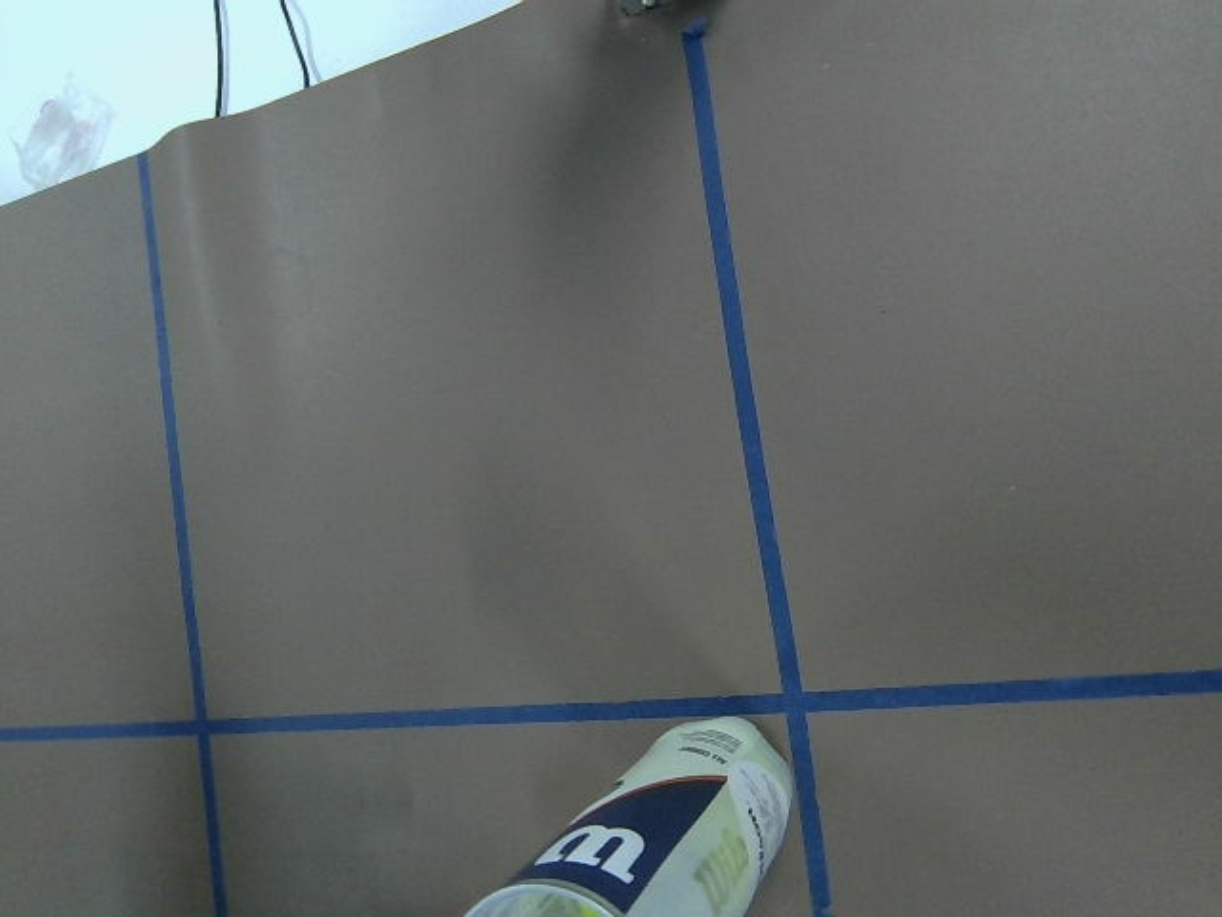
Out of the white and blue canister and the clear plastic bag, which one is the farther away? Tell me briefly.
the clear plastic bag

